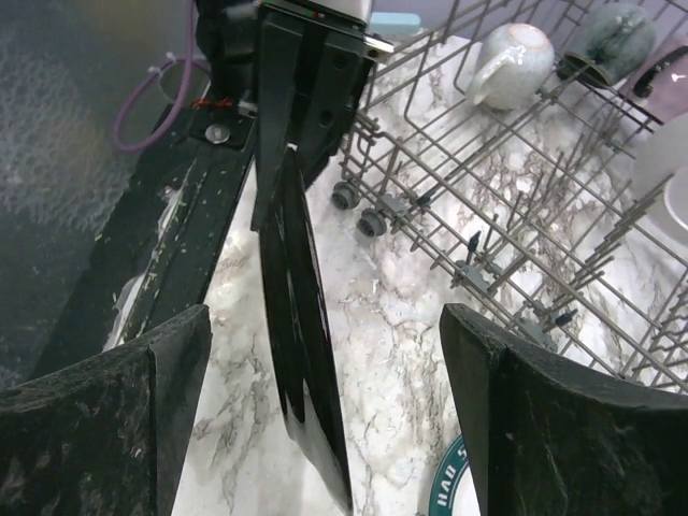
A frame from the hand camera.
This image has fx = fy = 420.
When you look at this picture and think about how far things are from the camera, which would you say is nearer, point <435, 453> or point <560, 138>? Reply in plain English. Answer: Point <435, 453> is closer.
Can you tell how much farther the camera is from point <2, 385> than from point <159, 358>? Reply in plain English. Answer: Roughly 0.272 m.
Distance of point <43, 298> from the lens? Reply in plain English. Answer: About 0.417 m from the camera.
